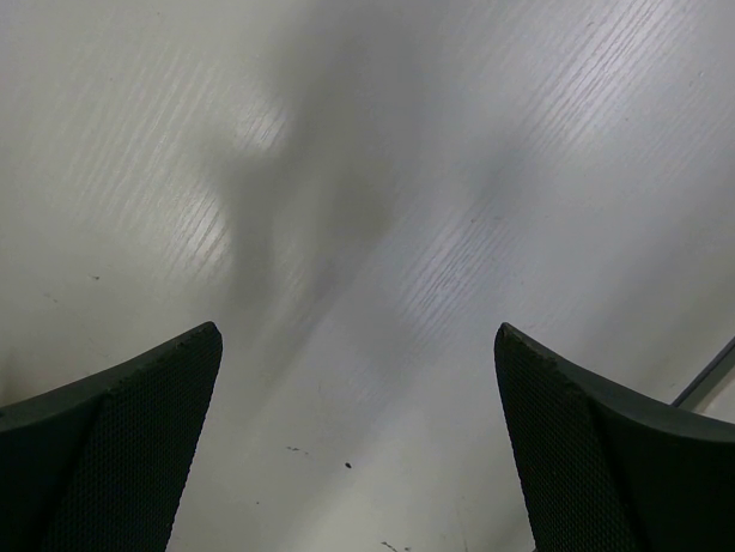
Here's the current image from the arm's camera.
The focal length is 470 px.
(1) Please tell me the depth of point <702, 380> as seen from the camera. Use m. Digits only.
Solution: 0.259
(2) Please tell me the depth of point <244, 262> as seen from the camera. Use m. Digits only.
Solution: 0.209
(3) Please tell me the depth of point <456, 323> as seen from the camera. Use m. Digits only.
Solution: 0.231
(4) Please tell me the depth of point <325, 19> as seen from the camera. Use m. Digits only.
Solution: 0.182
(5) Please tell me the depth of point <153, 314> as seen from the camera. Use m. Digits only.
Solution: 0.212
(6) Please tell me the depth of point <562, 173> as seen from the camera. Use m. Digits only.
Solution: 0.212
